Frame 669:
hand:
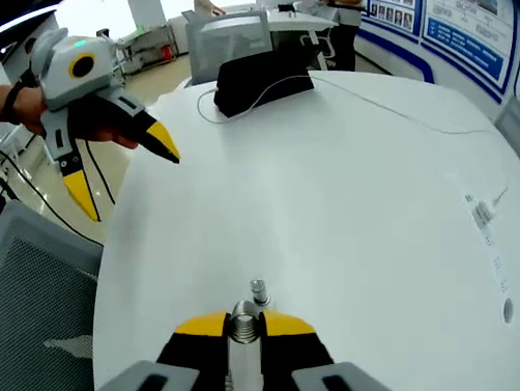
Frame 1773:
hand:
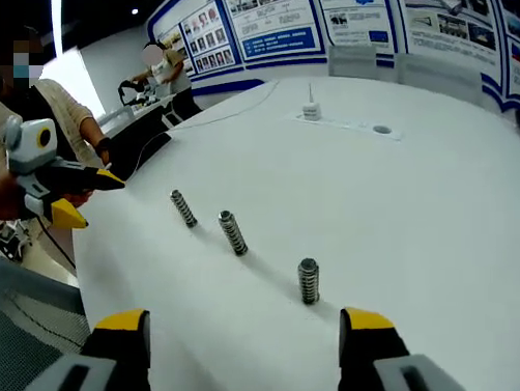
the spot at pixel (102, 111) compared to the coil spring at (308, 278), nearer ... The coil spring at (308, 278).
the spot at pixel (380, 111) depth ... 481 millimeters.
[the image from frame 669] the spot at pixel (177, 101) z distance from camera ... 489 millimeters.
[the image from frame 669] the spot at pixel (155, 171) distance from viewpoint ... 330 millimeters.
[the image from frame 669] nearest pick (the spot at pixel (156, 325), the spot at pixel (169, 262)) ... The spot at pixel (156, 325).
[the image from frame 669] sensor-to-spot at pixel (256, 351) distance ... 168 millimeters.
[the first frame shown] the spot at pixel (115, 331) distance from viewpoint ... 175 millimeters.
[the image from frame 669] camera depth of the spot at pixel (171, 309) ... 196 millimeters.
